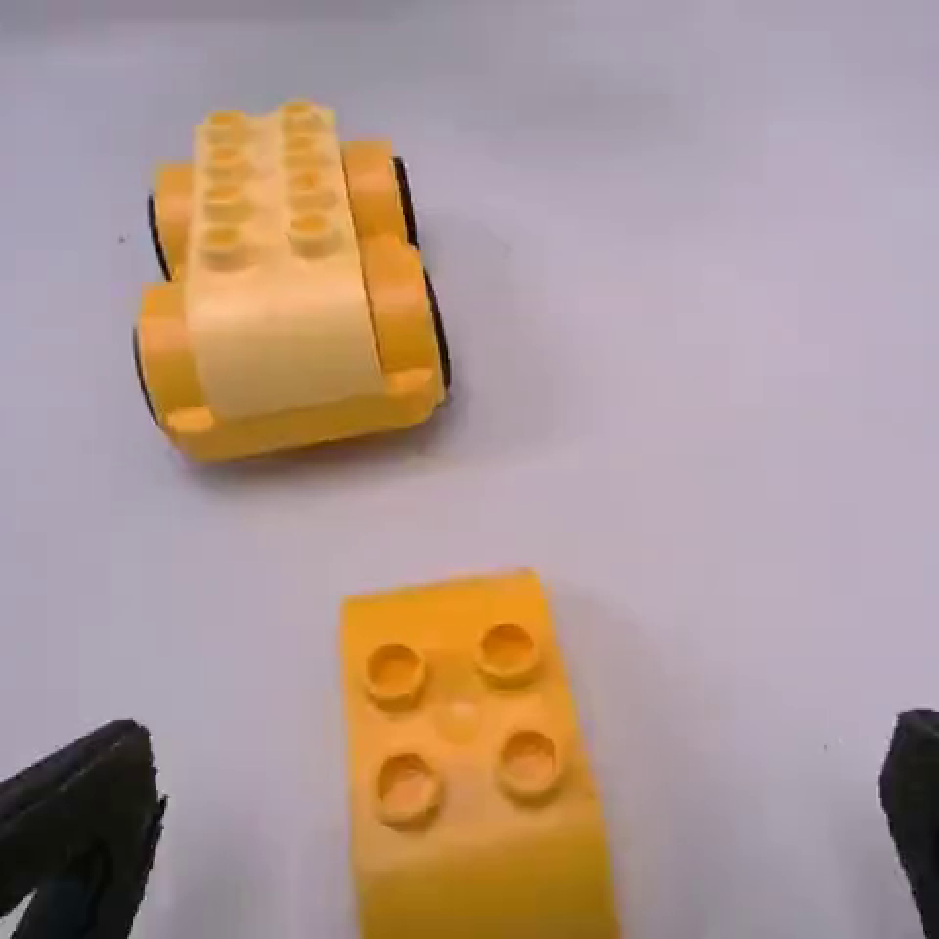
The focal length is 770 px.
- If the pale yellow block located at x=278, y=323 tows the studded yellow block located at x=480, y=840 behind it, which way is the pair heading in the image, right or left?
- left
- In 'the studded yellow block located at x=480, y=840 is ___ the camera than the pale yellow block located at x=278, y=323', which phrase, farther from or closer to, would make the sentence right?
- closer to
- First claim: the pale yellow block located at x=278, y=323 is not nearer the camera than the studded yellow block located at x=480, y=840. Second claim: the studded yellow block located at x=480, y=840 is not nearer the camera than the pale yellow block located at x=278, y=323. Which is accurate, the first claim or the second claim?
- the first claim
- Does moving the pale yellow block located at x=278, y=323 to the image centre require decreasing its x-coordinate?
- no
